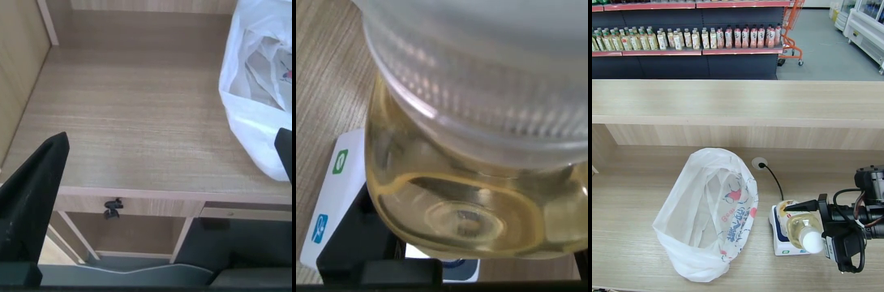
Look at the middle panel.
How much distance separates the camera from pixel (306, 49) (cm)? Around 21.3 centimeters
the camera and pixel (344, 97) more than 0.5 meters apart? No
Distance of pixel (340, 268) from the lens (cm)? Around 6.8 centimeters
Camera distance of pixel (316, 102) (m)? Around 0.212 meters
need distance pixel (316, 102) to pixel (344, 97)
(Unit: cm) Around 2.2 centimeters
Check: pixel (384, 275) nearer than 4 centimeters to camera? No
